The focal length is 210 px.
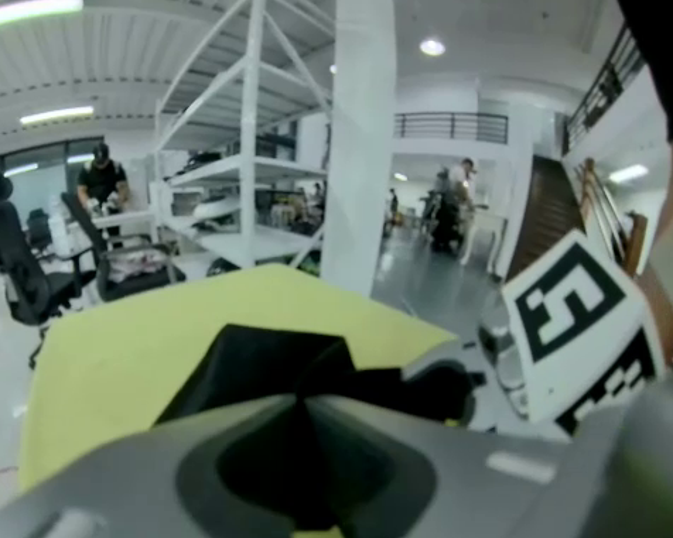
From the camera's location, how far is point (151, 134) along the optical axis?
3.325 meters

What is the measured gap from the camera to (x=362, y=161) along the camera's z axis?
0.936 metres

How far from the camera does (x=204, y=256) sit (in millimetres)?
2168

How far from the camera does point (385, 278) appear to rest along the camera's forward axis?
72.65 inches

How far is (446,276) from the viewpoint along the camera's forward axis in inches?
87.94

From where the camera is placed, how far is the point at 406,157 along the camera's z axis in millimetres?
6231

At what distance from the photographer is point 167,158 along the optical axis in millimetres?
3570

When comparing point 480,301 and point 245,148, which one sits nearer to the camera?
point 245,148

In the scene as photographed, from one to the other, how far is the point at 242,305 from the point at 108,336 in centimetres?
25.9

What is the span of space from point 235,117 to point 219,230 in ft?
2.641

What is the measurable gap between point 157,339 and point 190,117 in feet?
4.923

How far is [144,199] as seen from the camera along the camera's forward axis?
3518 millimetres

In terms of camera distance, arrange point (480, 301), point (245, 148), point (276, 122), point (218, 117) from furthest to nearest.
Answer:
point (480, 301)
point (276, 122)
point (218, 117)
point (245, 148)

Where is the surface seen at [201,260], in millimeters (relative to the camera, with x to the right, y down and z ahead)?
(-1454, -119, 2024)

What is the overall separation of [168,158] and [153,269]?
4.422 m

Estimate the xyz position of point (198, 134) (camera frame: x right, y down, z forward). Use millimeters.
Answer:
(-1088, -1168, 1409)

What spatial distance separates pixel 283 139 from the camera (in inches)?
247.50

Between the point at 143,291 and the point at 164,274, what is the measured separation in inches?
6.80

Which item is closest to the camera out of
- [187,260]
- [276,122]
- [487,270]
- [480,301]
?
[276,122]

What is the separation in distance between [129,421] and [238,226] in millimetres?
1356

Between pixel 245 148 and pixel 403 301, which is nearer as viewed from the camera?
pixel 245 148

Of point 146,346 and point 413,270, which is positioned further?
point 413,270

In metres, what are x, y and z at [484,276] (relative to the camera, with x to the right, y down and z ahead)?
(1.839, 0.054, 2.478)
